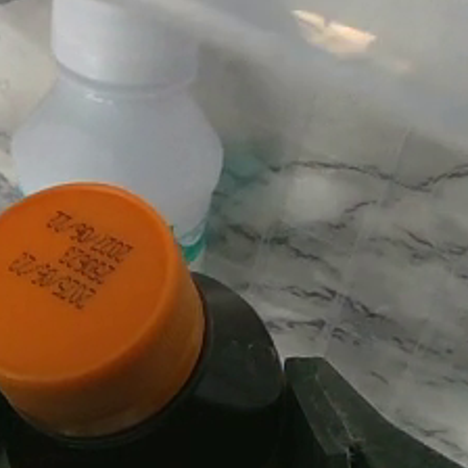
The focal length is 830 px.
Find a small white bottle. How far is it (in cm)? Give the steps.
Position in the image: (122, 120)
Edge pixels: (43, 101), (222, 151)
Span in the image = √((222 - 43)² + (151 - 101)²) = 186 px
Real span ≈ 3.8 cm
Depth = focal length × real span / span in the image = 830 × 3.8 / 186 = 17.0 cm
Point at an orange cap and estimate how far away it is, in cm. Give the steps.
Position in the image: (76, 297)
Edge pixels: (23, 199), (135, 423)
Span in the image = √((135 - 23)² + (423 - 199)²) = 250 px
Real span ≈ 3.2 cm
Depth = focal length × real span / span in the image = 830 × 3.2 / 250 = 10.6 cm
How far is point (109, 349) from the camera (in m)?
0.094
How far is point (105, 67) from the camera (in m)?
0.152
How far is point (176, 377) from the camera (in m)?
0.107
